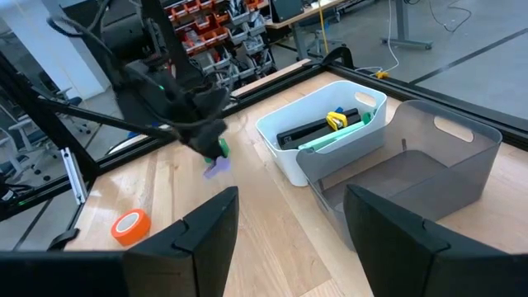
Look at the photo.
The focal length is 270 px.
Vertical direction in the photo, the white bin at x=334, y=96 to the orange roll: down.
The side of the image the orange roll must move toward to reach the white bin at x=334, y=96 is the right.
